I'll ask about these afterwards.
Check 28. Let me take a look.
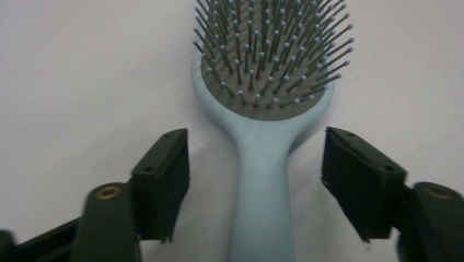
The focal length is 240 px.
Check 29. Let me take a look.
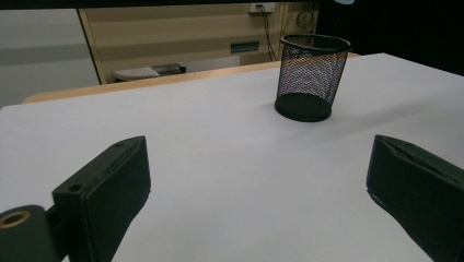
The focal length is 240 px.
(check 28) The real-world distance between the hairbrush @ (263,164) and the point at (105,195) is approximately 5.0 centimetres.
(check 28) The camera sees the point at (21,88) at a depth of 12.7 centimetres.
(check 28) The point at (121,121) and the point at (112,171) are 2.6 centimetres apart.
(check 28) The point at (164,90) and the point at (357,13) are 13.6 centimetres apart.
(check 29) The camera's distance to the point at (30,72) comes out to 112.6 centimetres.
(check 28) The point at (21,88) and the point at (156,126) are 7.8 centimetres apart.
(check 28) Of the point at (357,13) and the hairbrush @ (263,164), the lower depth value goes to the hairbrush @ (263,164).
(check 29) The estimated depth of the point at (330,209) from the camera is 20.3 centimetres.
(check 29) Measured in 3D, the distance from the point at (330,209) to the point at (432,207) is 14.6 centimetres.
